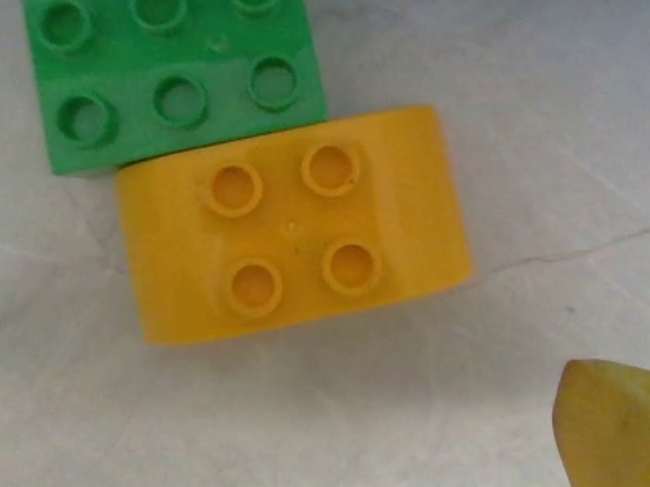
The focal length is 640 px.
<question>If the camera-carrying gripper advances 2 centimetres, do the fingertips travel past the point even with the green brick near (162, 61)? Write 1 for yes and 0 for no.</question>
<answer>0</answer>
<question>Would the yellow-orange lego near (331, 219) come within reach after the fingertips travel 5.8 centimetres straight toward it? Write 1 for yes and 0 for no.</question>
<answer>1</answer>
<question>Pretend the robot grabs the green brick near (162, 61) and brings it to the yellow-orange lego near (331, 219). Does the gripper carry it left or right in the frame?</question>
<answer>Right</answer>
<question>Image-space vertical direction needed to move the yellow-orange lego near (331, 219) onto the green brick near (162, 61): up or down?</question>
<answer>Up</answer>
